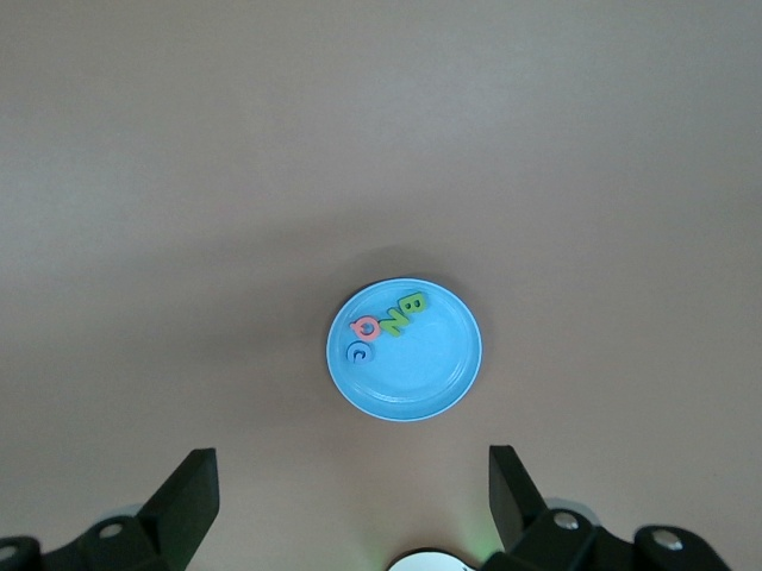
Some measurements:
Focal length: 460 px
the blue plate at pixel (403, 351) camera depth ... 61.0 cm
the blue plate left/right of gripper ... right
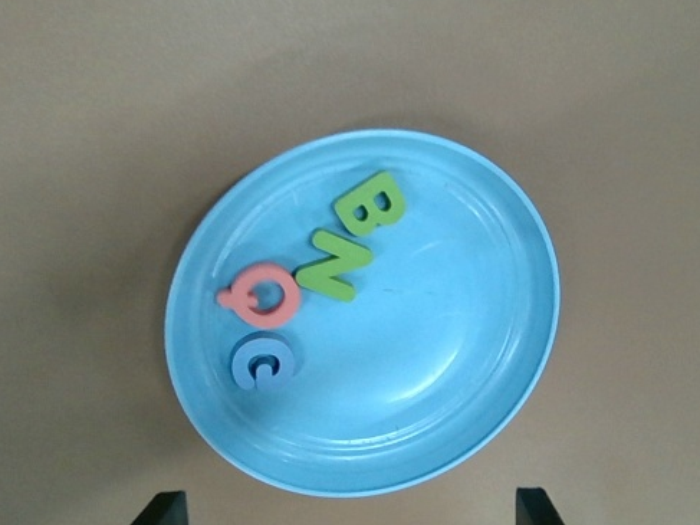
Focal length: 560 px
the blue plate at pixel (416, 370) camera depth ... 31.0 cm
the blue plate left/right of gripper ... right
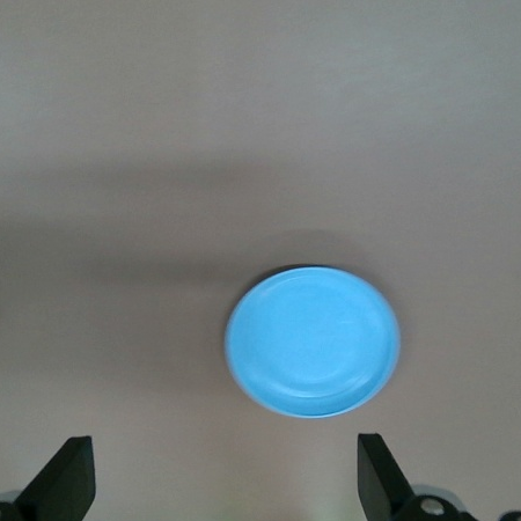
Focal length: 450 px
the blue plate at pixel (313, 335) camera depth ... 54.3 cm
the blue plate left/right of gripper ... right
